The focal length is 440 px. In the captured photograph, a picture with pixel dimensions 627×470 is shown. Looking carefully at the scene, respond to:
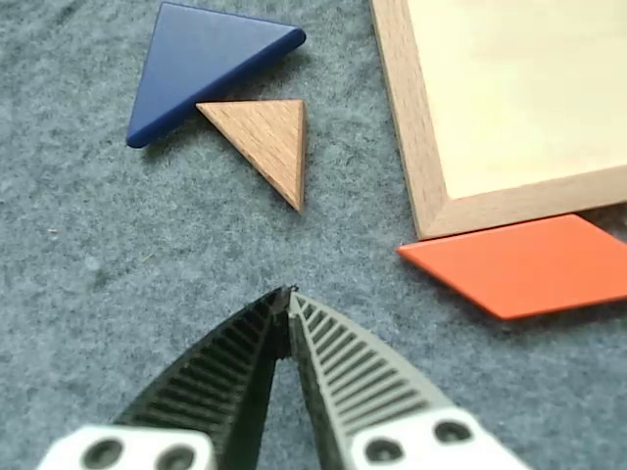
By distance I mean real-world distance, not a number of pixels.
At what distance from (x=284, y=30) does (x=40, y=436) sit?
0.497 ft

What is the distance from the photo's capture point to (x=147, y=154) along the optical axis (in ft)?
0.485

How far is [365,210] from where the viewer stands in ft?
0.447

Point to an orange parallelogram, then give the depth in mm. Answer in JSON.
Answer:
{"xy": [519, 269], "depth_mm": 119}

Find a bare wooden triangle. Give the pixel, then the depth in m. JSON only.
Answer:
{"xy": [265, 142], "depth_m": 0.132}

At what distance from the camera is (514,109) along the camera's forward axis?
128 millimetres

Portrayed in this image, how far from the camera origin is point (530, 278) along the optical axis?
119 millimetres

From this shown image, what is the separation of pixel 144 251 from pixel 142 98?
0.159ft

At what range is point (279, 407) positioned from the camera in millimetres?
134

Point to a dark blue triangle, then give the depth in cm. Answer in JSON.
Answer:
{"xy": [201, 59], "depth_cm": 13.7}

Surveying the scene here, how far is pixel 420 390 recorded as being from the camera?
8.6 centimetres

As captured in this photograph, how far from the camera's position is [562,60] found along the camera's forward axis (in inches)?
5.02

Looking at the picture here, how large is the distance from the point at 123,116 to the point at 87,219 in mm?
37

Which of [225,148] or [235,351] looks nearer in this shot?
[235,351]

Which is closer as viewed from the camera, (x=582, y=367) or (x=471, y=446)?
(x=471, y=446)

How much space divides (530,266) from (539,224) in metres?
0.012

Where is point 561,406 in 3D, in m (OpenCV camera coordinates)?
(0.069, 0.048, 0.124)

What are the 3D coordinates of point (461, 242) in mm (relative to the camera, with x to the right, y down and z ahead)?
(41, 2, 122)

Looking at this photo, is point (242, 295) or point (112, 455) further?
point (242, 295)

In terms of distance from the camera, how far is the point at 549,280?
11.8 centimetres
